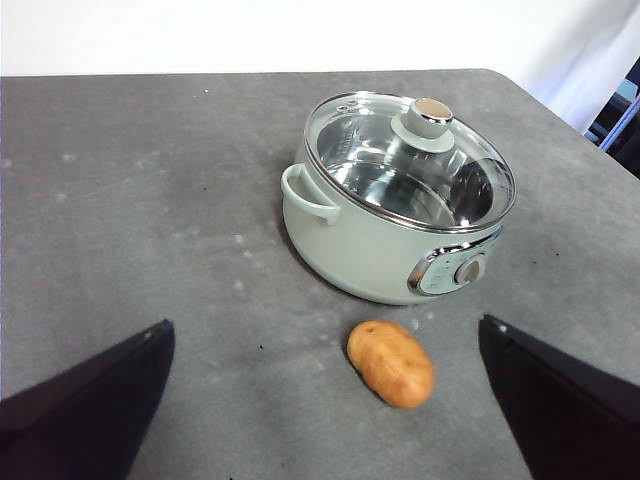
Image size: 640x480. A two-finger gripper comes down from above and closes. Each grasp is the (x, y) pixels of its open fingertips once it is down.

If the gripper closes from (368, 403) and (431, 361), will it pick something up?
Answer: Yes

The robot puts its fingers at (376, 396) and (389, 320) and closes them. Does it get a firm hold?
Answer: No

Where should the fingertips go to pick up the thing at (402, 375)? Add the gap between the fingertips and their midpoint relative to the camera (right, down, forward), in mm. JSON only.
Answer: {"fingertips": [[372, 405], [434, 371]], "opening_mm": 79, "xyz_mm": [73, 139, 428]}

